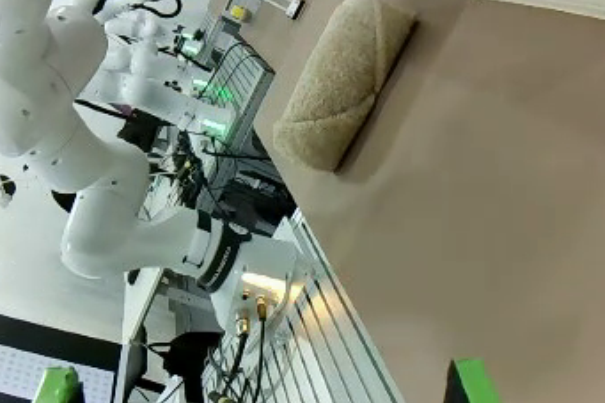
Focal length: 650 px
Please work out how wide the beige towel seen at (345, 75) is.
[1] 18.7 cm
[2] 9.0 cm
[2] 9.0 cm
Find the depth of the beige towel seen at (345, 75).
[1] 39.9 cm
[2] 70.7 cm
[2] 70.7 cm
